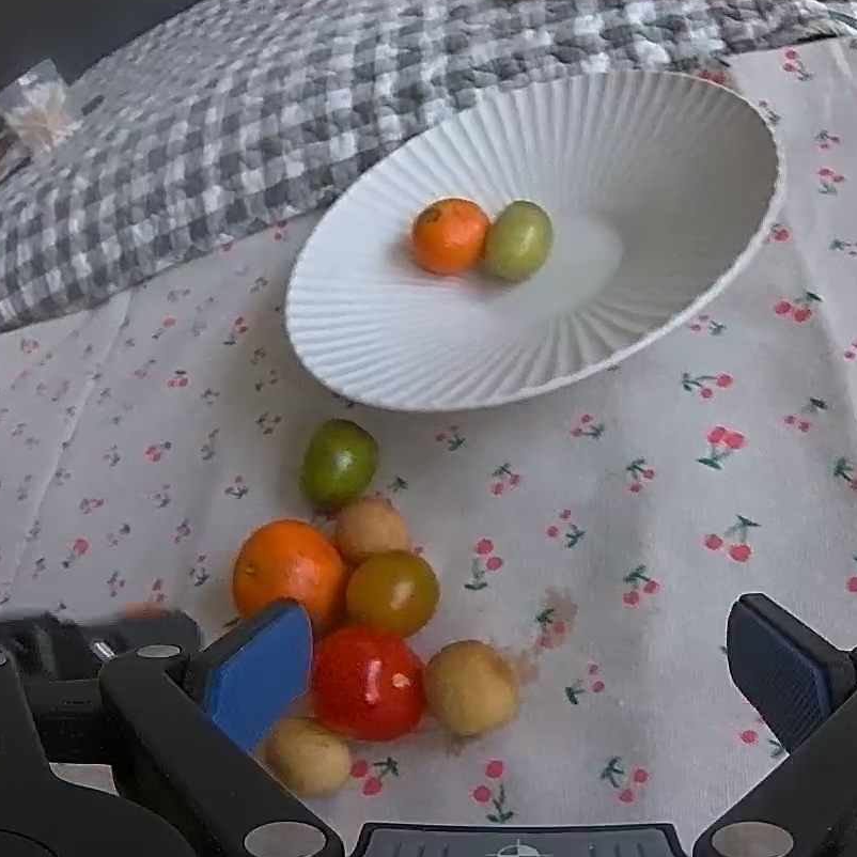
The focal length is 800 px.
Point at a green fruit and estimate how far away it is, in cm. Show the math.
Position in the image: (522, 235)
Edge pixels: (506, 279), (531, 203)
Size in pixels = sqrt((531 - 506)^2 + (279 - 203)^2) = 80 px
Physical size: about 3.5 cm
Distance = focal length * physical size / size in pixels = 800 * 3.5 / 80 = 35.0 cm
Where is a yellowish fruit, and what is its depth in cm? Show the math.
Position in the image: (468, 679)
Edge pixels: (426, 702), (516, 672)
Size in pixels = sqrt((516 - 426)^2 + (702 - 672)^2) = 95 px
Physical size: about 2.7 cm
Distance = focal length * physical size / size in pixels = 800 * 2.7 / 95 = 22.7 cm
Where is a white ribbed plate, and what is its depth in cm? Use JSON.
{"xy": [653, 172], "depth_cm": 33.9}
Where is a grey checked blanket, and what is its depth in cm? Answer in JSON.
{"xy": [254, 105], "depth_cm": 46.9}
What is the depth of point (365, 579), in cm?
24.9
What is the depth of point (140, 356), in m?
0.441
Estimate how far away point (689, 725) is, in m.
0.203
